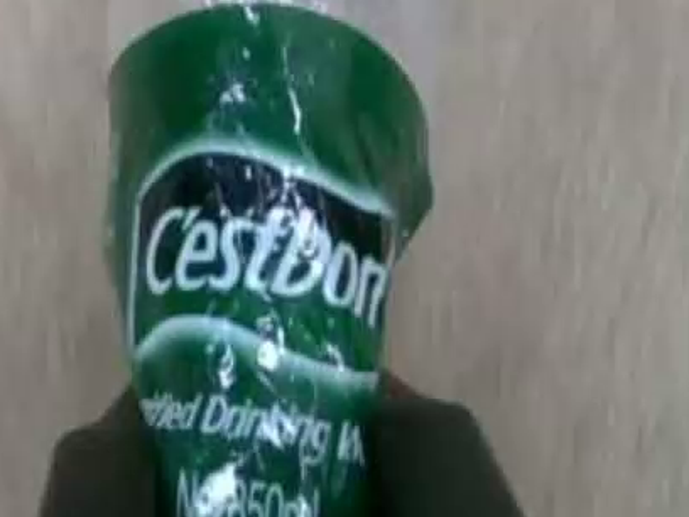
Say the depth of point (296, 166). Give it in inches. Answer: 4.3 in
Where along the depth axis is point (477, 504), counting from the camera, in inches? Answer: 4.0 in
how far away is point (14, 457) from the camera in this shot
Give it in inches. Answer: 6.2 in
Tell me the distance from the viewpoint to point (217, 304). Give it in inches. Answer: 4.2 in
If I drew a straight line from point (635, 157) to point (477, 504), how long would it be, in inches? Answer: 3.9 in
